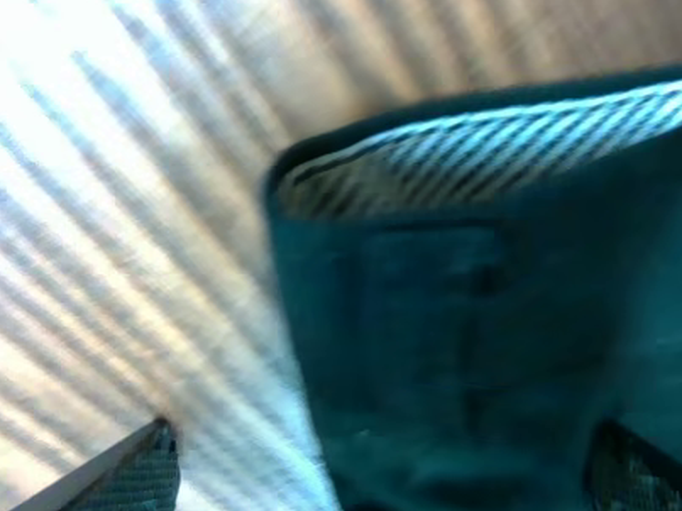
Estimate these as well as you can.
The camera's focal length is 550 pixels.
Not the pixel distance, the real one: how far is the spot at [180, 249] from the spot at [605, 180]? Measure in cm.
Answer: 5.8
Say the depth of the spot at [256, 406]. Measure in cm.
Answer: 9.5
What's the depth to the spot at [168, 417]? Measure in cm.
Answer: 9.6
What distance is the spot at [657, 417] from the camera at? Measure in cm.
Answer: 9.3
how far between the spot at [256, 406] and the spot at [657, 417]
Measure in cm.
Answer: 7.0
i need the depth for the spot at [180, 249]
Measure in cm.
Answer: 7.8
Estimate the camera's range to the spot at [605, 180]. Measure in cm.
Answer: 7.0
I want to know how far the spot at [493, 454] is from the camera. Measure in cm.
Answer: 9.6
